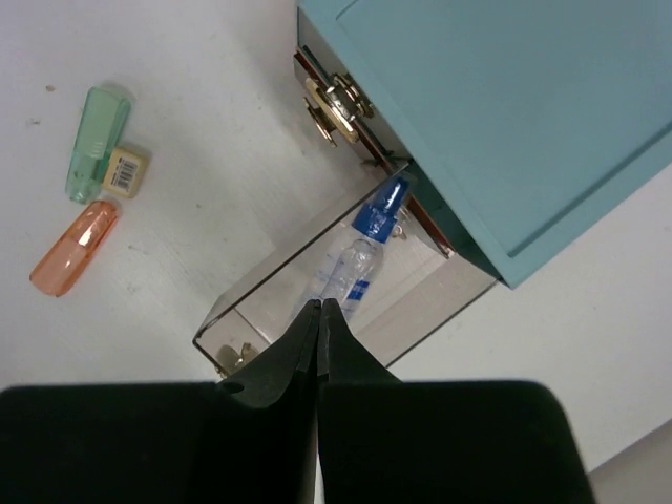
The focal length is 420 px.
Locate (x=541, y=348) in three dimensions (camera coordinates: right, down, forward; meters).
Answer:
(0.188, 0.086, 0.381)

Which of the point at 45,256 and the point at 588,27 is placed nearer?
the point at 588,27

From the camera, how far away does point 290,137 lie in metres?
0.32

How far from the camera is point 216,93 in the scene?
30.5 cm

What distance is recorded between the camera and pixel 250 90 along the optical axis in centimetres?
30.6

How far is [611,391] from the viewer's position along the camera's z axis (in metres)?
0.40

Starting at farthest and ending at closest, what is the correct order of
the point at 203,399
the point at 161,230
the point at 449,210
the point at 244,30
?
the point at 161,230, the point at 244,30, the point at 449,210, the point at 203,399

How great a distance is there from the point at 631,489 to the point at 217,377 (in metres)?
0.40

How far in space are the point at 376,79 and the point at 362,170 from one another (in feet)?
0.50

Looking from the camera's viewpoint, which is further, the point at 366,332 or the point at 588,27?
the point at 366,332

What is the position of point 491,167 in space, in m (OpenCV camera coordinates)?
(0.071, -0.040, 0.190)

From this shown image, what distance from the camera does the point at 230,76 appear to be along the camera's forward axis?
0.993ft

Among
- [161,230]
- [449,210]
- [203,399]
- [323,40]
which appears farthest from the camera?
[161,230]

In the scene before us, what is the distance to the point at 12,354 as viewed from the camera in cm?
33.3

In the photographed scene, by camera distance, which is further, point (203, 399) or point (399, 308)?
point (399, 308)

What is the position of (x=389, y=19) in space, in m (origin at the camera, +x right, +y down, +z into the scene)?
(0.021, -0.098, 0.171)

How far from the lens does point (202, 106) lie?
1.002 feet

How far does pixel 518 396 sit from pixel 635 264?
0.42m

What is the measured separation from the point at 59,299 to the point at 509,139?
1.123 feet

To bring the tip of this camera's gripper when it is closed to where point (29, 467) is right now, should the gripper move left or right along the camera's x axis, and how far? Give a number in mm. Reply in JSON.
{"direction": "left", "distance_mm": 17}

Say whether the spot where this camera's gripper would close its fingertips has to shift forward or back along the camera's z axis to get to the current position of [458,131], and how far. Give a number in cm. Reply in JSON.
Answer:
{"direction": "forward", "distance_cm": 3.6}

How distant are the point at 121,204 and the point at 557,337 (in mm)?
391

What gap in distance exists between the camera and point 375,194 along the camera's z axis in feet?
0.77

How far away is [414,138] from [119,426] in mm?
171

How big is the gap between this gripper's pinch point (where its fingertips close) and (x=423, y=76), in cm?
10.9

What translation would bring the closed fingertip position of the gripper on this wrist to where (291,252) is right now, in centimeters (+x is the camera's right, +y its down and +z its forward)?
(-3.1, -2.1, 17.5)

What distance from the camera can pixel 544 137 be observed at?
0.622ft
